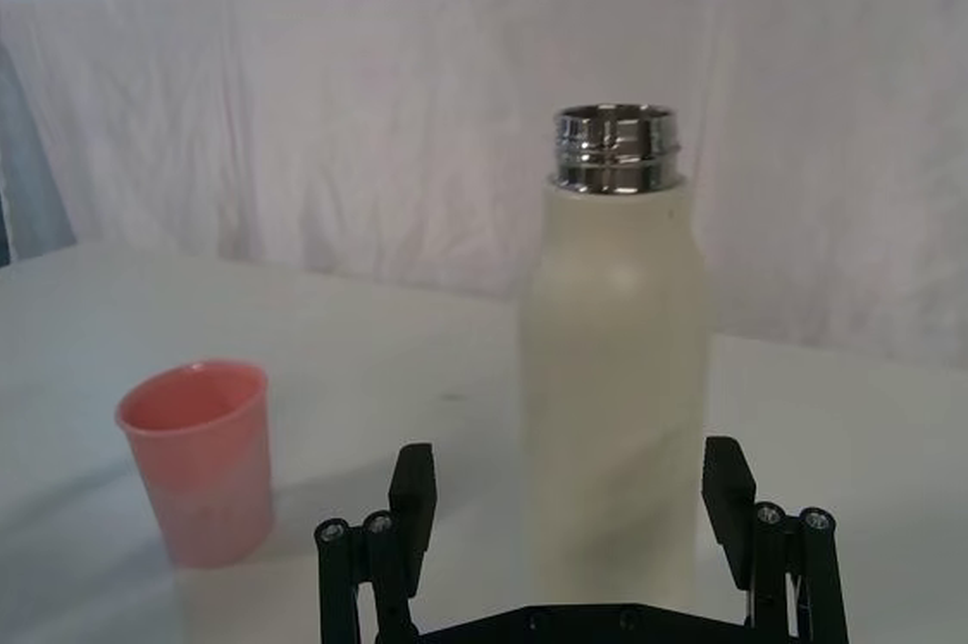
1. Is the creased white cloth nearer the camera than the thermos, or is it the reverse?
the thermos
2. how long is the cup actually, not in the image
0.101 m
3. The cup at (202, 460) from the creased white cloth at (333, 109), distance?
0.485 m
